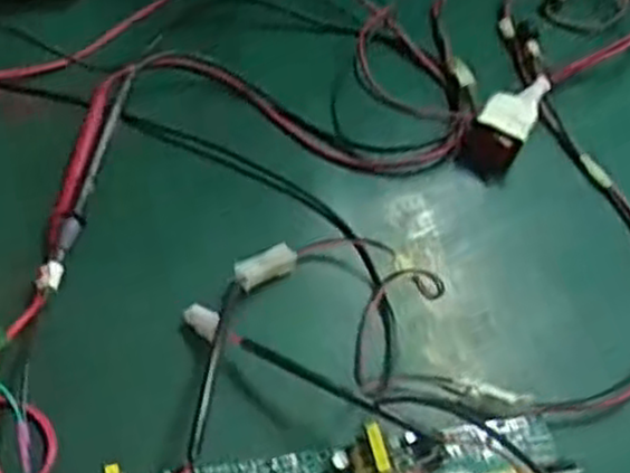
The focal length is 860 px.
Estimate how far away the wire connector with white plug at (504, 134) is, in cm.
53.8
